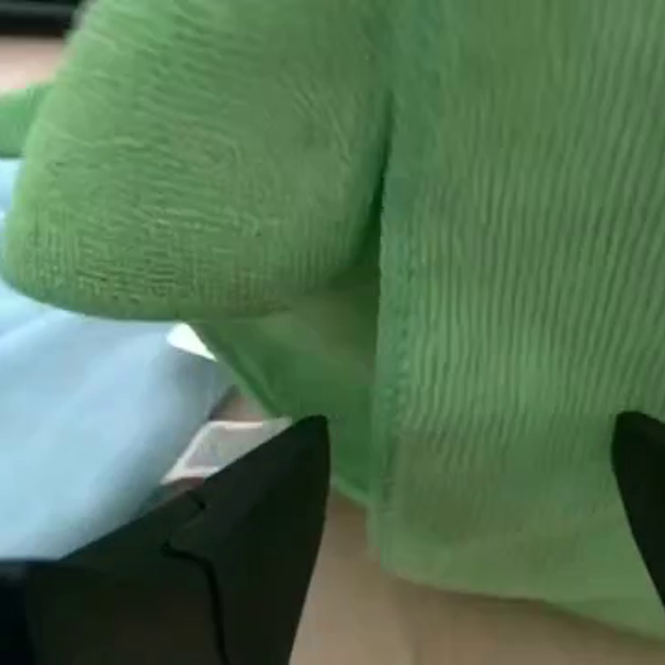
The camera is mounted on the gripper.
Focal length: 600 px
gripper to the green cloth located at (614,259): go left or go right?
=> Right.
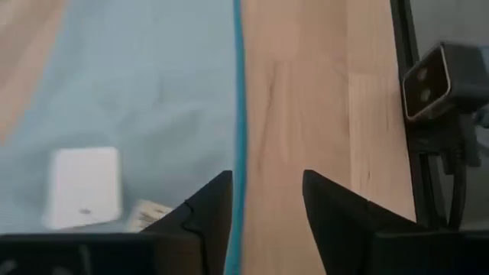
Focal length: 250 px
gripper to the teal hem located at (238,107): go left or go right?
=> Left.
